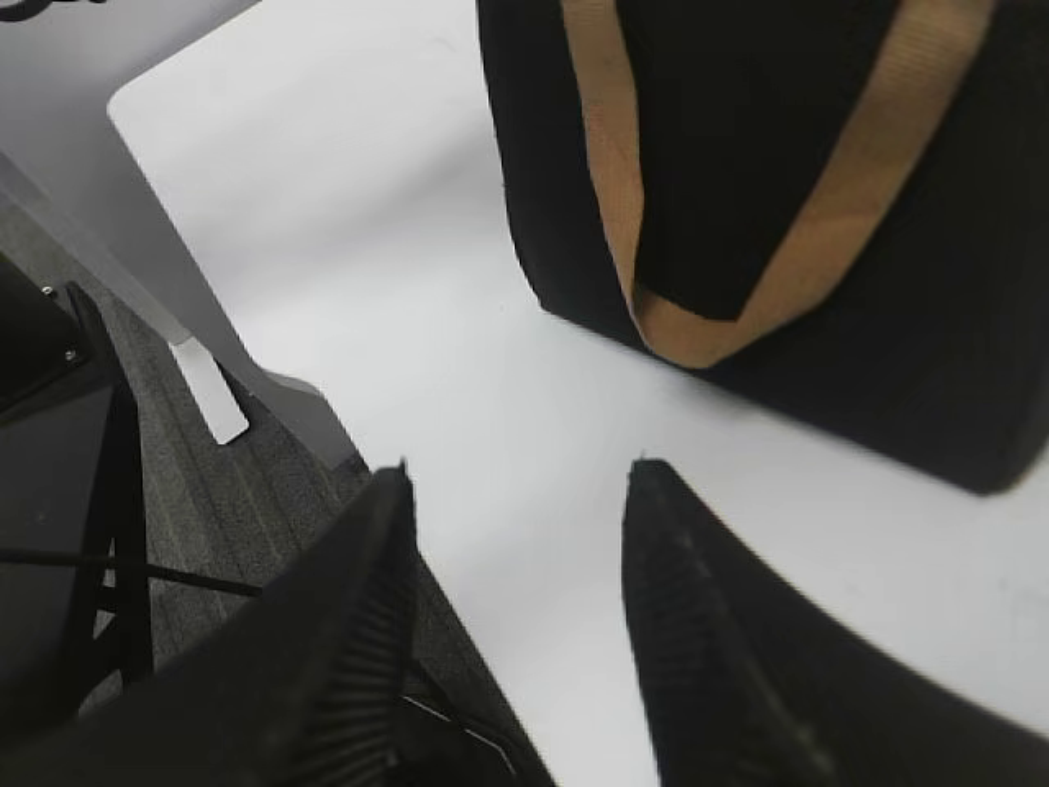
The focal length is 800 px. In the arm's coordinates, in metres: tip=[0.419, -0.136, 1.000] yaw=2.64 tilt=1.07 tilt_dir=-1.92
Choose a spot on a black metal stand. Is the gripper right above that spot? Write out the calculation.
Black metal stand: at (66, 476)
Spot straight below the gripper: (675, 776)
Offset right in the picture ≈ -0.303 m
Offset up in the picture ≈ 0.160 m
Picture right, in the arm's axes = (cos(yaw), sin(yaw)) = (cos(2.64), sin(2.64)) = (-0.877, 0.481)
Picture up, in the arm's axes = (-sin(yaw), cos(yaw)) = (-0.481, -0.877)
Move = offset right × picture right + offset up × picture up = -0.303 × (-0.877, 0.481) + 0.160 × (-0.481, -0.877) = (0.189, -0.286) m
Goal = tip + move = (0.419, -0.136) + (0.189, -0.286) = (0.608, -0.422) m
Distance to move = √(0.189² + (-0.286)²) = 0.343 m
Lined up (within 0.02 m)? 0.343 ≥ 0.02, so no
